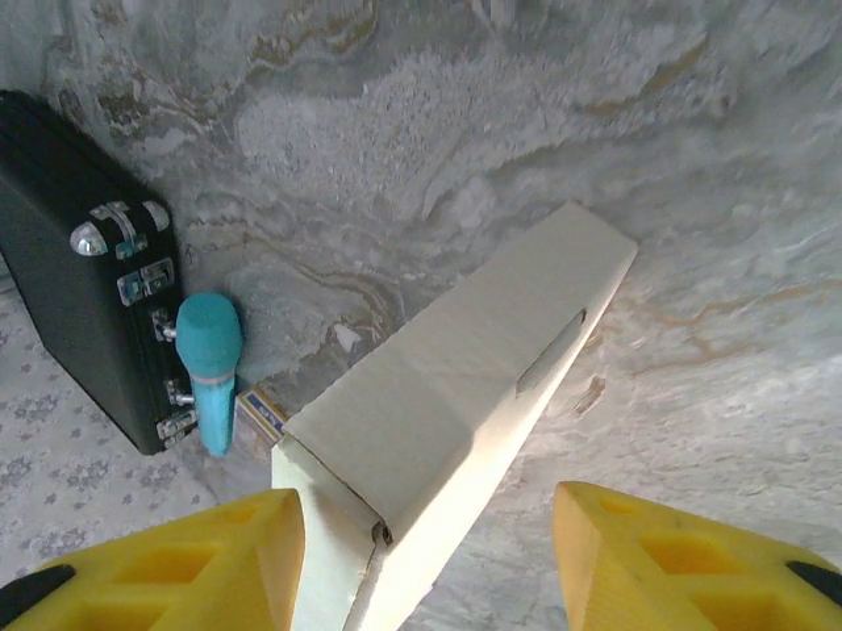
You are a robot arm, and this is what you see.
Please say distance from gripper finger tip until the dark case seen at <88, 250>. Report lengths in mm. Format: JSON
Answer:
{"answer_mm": 329}
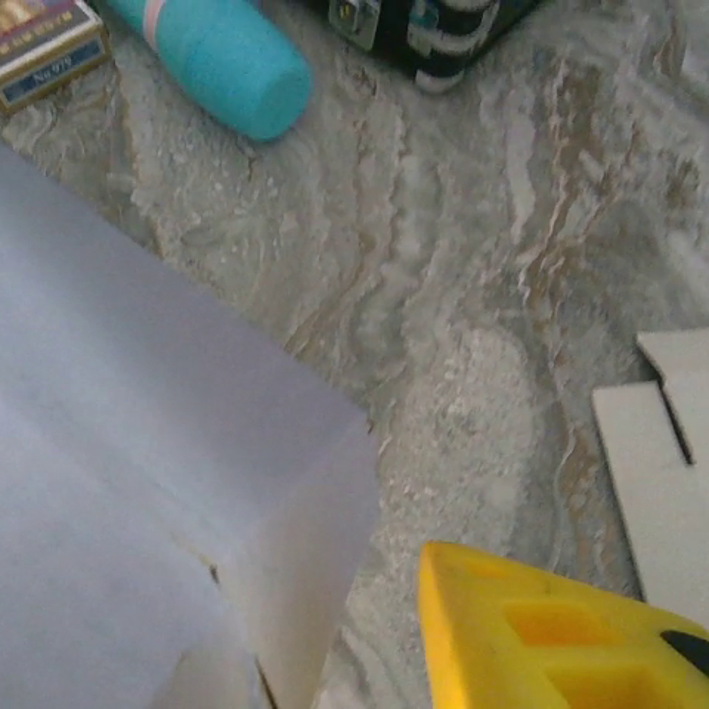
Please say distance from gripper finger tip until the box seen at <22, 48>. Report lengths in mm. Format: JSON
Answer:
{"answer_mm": 259}
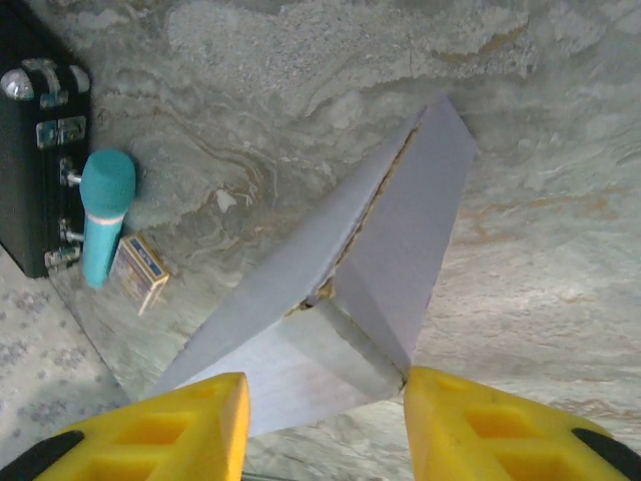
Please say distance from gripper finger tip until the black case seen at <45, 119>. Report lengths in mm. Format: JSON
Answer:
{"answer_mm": 361}
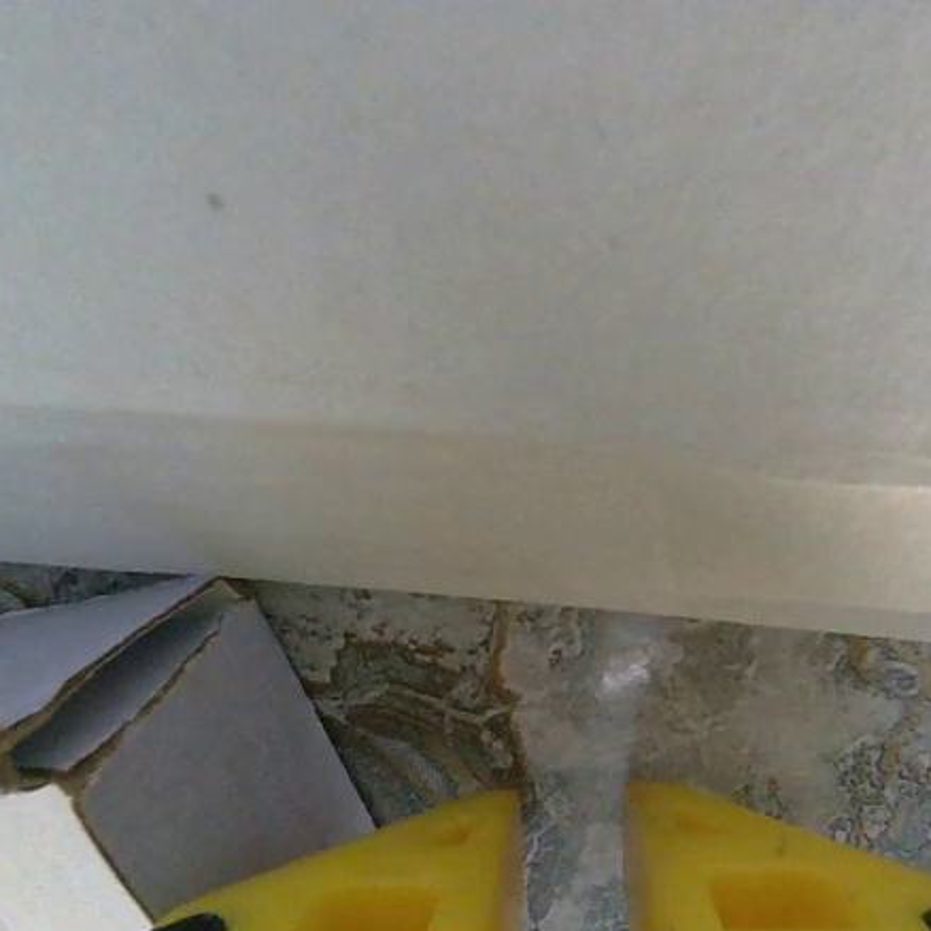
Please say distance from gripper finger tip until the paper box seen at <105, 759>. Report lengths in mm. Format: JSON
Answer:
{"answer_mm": 50}
